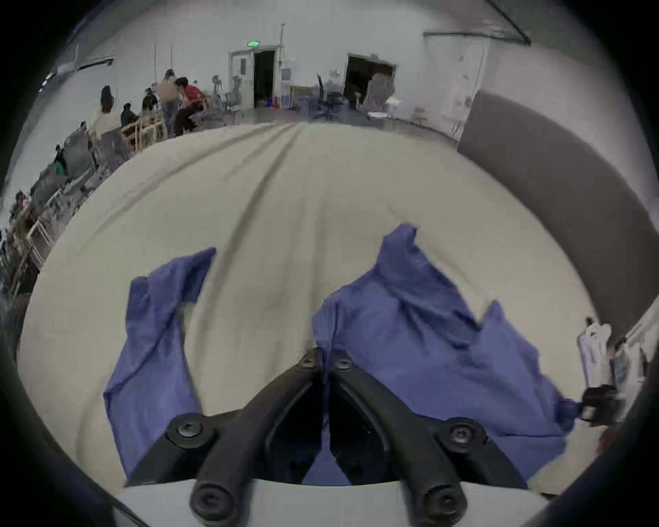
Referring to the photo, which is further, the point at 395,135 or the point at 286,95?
the point at 286,95

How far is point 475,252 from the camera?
0.297 metres

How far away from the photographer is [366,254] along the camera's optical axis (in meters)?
0.259

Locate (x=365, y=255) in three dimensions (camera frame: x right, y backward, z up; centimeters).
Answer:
(4.7, -25.7, 1.2)

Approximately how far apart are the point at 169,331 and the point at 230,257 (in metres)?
0.119

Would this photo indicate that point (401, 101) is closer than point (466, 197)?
No

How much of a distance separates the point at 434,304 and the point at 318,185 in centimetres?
29.5

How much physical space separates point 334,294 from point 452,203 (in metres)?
0.405

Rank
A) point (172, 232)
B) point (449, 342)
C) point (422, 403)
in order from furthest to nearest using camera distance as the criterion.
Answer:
point (172, 232)
point (449, 342)
point (422, 403)

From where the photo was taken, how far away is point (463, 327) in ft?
0.582

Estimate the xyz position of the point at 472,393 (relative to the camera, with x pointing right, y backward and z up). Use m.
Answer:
(0.155, -0.143, -0.140)

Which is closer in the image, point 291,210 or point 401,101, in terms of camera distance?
point 291,210

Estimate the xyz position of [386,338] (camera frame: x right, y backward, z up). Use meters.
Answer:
(0.053, -0.169, -0.068)

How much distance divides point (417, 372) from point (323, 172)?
1.340 feet

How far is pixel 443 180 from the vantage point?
0.506 metres

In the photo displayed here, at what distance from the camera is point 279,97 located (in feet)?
13.876

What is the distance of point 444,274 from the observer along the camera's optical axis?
0.228m

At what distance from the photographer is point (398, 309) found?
7.39 inches

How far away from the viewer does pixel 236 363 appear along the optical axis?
0.505ft

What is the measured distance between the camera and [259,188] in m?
0.334

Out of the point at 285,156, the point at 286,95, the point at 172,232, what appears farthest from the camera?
the point at 286,95

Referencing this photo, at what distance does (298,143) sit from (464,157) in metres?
1.115

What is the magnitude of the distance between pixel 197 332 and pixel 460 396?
0.283 meters
